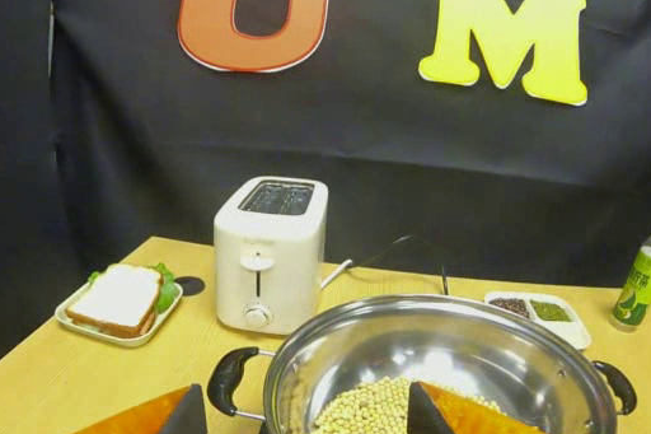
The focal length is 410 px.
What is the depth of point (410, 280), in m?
0.62
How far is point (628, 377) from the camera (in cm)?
35.3
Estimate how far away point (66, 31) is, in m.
0.58
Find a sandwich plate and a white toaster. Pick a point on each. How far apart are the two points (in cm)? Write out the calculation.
Sandwich plate: at (126, 341), depth ≈ 38.9 cm
White toaster: at (274, 214), depth ≈ 44.3 cm
Offset in the image plane ≈ 22.3 cm
Depth offset = 44.3 − 38.9 = 5.4 cm
Total distance = √(offset in the image plane² + depth offset²) = √(22.3² + 5.4²) = 22.9 cm
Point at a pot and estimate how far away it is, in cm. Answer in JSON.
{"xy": [449, 341], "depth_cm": 35.7}
